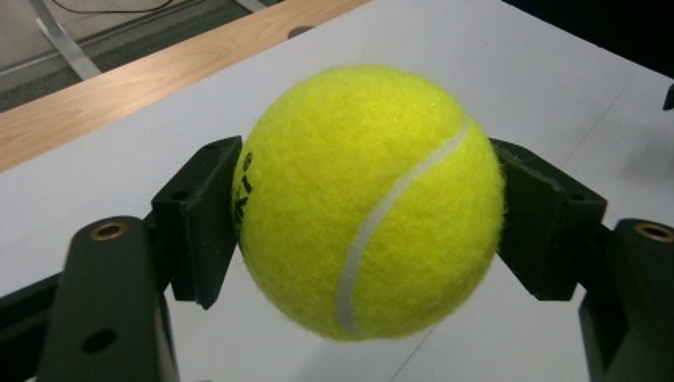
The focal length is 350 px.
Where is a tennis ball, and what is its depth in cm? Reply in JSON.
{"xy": [367, 185], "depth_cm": 5.4}
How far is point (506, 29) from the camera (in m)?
0.442
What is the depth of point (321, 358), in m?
0.202
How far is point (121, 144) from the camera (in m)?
0.285
